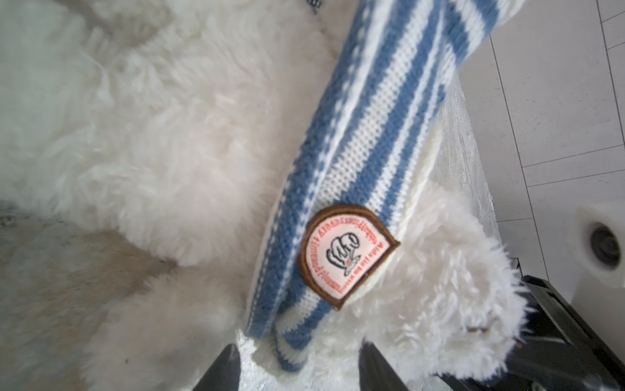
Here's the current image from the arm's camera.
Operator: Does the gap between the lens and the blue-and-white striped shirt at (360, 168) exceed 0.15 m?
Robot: nope
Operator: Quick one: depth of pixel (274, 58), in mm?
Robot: approximately 84 mm
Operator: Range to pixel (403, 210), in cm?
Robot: approximately 8.8 cm
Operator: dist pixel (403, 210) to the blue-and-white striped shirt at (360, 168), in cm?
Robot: approximately 2.4 cm
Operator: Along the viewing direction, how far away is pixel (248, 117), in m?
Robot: approximately 0.082 m
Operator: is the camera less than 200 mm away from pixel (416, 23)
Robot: yep
